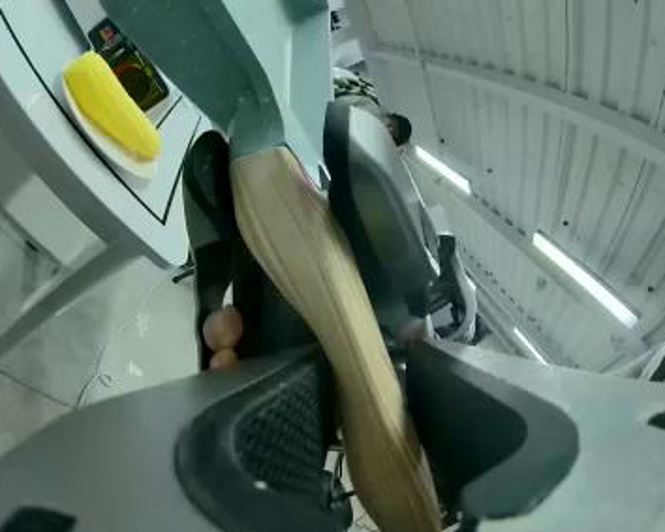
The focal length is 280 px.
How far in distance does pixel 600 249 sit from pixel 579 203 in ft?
1.59

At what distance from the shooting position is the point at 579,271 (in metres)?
1.85

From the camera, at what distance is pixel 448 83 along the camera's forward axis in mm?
2568

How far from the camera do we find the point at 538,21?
3.812ft

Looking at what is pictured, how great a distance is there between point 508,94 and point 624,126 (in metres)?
0.98

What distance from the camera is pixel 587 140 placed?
4.753 ft

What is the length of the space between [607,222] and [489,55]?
1.79 meters

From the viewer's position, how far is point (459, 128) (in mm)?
2972

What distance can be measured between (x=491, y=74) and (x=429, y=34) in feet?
3.39

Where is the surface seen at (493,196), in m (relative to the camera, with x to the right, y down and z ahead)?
(2.073, -0.844, 3.222)

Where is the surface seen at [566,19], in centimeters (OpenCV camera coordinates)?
(144.6, -147.1, 97.3)

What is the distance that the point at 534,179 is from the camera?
2.29 m

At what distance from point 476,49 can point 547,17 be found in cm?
89.5

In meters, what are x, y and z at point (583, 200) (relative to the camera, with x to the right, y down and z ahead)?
(2.128, -0.469, 1.828)

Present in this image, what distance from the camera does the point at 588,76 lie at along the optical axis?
1.11 m

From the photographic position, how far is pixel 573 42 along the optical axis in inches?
41.10

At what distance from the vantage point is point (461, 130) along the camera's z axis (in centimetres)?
295.9
